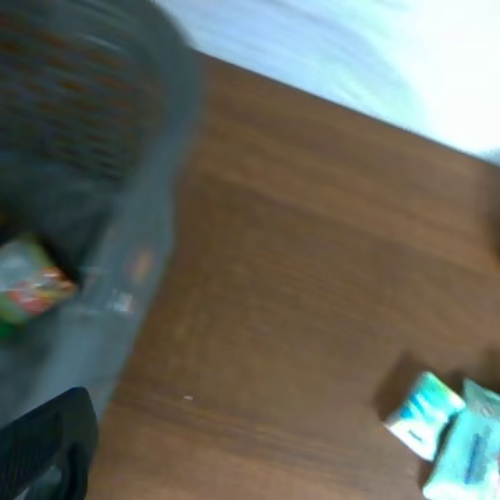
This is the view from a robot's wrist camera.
Q: With sorted(objs, key=lambda o: -o.x), would the green-and-yellow plastic packet at x=417, y=422 appear after or before a detection at the image's centre column?
A: before
Q: If this photo were rotated a quarter turn clockwise, which part would the green-and-yellow plastic packet at x=417, y=422 end up in, bottom or top?
A: bottom
